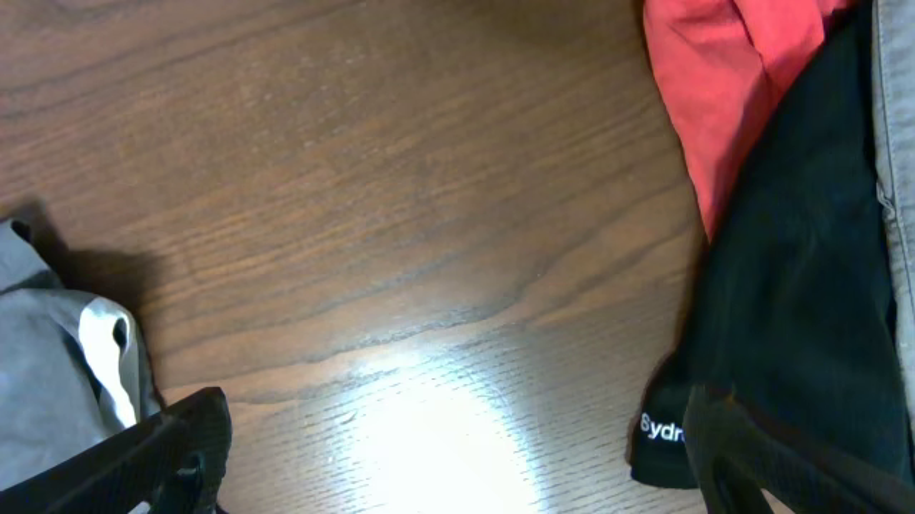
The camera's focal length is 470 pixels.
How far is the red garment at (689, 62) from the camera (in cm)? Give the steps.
True span ≈ 7.3 cm
Edge pixels: (646, 36), (770, 112)
Span in the image = √((770 − 646)² + (112 − 36)²) = 145 px
Depth = focal length × true span ÷ span in the image = 470 × 7.3 ÷ 145 = 23.7 cm
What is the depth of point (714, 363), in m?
0.246
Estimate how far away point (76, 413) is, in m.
0.261
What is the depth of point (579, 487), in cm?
26.8
